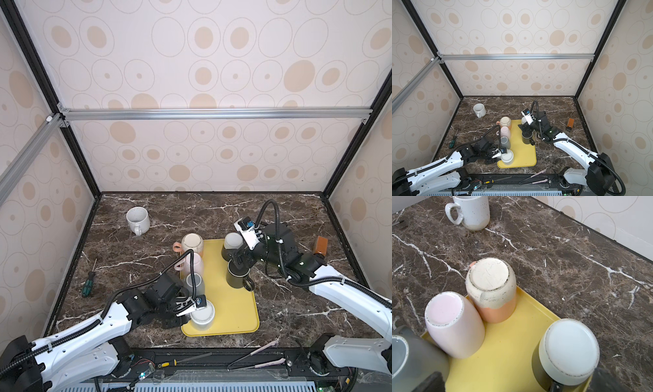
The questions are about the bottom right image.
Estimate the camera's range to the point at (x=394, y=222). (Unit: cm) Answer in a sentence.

Measured from the camera, the point at (x=394, y=222) is 48.0 cm away.

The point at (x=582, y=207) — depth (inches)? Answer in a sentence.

The estimated depth of the point at (x=582, y=207) from the camera is 19.9 in.

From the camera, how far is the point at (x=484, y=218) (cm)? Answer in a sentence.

The point at (x=484, y=218) is at a depth of 44.3 cm.

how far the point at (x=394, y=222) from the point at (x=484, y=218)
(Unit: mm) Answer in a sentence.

As the crow flies, the point at (x=394, y=222) to the point at (x=484, y=218) is 291 mm.

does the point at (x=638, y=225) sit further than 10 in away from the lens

yes

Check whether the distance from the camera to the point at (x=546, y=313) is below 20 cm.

no

